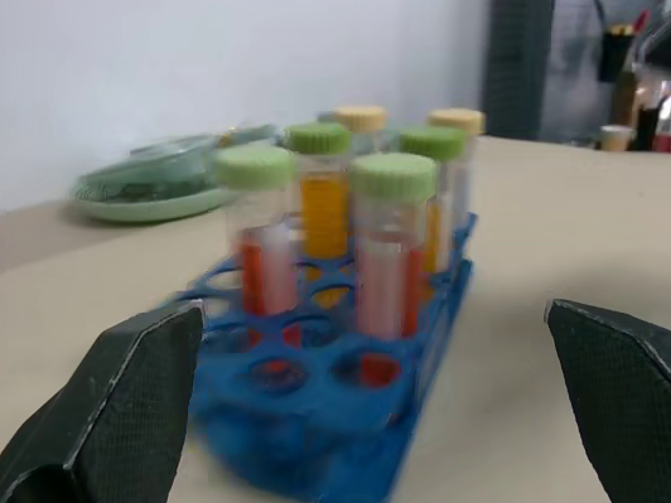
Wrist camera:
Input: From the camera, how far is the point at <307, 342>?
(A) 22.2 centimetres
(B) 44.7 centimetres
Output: A
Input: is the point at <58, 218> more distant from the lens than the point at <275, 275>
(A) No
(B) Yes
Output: B
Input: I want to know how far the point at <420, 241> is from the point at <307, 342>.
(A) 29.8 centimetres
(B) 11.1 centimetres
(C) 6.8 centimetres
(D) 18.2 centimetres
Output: C
